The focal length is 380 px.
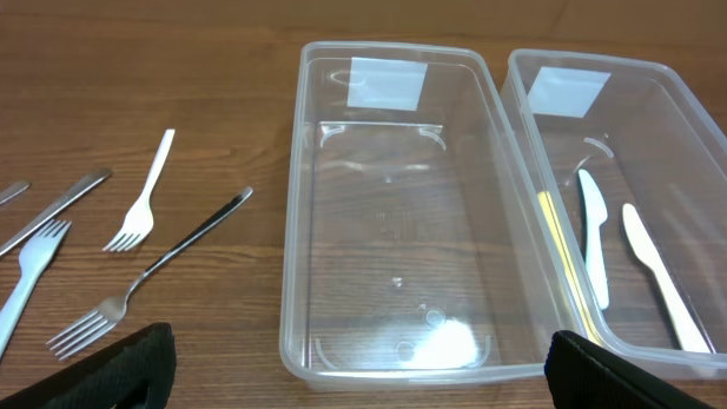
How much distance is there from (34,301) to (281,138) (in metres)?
0.264

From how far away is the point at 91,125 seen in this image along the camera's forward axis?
0.422 metres

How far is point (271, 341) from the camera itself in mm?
304

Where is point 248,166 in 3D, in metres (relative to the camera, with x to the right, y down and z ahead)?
(-0.122, -0.040, 0.406)

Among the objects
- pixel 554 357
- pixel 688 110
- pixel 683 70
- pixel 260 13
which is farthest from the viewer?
pixel 683 70

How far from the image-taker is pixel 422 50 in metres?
0.389

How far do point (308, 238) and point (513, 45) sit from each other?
18.17 inches

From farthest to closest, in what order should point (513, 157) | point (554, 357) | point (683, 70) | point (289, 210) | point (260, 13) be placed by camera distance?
point (683, 70), point (260, 13), point (513, 157), point (289, 210), point (554, 357)

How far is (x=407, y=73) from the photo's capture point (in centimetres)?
40.7

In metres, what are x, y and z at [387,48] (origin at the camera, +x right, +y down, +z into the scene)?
(0.024, -0.156, 0.385)

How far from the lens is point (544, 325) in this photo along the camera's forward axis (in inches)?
12.83

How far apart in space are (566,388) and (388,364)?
9.16 inches

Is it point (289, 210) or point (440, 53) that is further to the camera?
point (440, 53)

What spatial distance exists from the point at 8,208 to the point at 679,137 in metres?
0.658

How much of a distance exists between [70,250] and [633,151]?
598 mm

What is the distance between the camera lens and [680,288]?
14.39 inches

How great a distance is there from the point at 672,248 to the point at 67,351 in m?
0.557

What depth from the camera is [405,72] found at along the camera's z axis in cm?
40.6

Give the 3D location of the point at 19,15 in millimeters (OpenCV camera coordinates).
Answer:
(-478, -262, 529)

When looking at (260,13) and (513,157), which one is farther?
(260,13)

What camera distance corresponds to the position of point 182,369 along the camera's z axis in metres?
0.286

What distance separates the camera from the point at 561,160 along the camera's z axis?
454 mm

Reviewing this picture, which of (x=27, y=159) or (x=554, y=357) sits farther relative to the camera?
(x=27, y=159)
